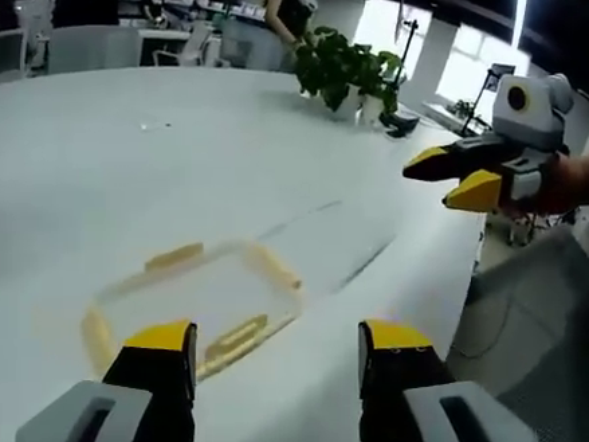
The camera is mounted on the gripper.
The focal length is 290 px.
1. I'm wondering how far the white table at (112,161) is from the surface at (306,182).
Roughly 31.7 cm
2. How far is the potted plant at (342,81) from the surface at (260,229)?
Roughly 62.1 cm
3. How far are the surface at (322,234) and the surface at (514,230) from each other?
Roughly 350.7 cm
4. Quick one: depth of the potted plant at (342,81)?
Roughly 76.2 cm
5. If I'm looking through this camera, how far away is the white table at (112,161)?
Roughly 35.6 cm
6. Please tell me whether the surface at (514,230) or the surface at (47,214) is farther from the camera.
The surface at (514,230)
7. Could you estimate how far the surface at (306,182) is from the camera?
Roughly 47.4 cm
